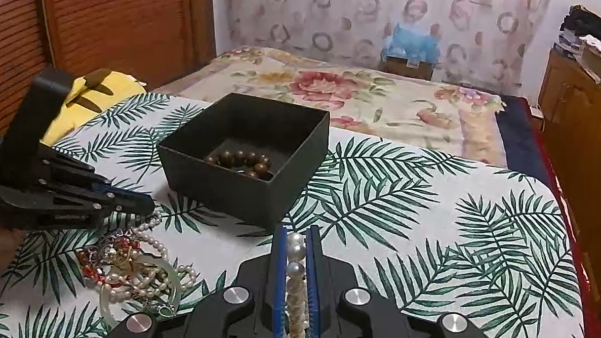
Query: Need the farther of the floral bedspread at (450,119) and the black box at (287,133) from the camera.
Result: the floral bedspread
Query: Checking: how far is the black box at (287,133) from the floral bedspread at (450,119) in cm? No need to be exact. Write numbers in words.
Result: ninety-one centimetres
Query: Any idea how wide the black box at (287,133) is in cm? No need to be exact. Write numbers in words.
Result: fourteen centimetres
